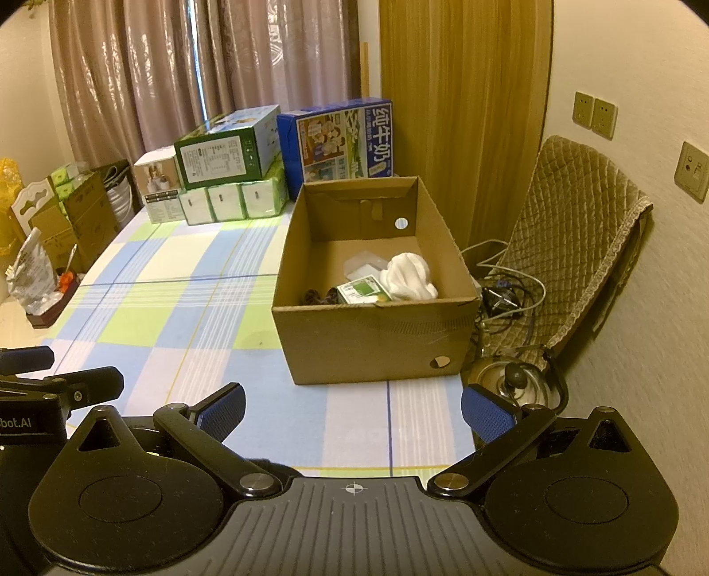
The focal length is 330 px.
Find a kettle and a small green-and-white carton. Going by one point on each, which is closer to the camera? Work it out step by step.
Kettle: pixel (514, 385), depth ≈ 50.2 cm
Small green-and-white carton: pixel (364, 290), depth ≈ 44.7 cm
Comparison: 44.7 < 50.2
Answer: small green-and-white carton
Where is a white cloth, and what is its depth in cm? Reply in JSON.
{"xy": [409, 276], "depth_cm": 44.5}
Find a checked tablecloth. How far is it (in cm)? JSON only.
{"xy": [177, 301], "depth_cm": 54.7}
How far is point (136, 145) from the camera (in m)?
1.393
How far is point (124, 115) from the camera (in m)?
1.262
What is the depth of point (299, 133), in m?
0.632
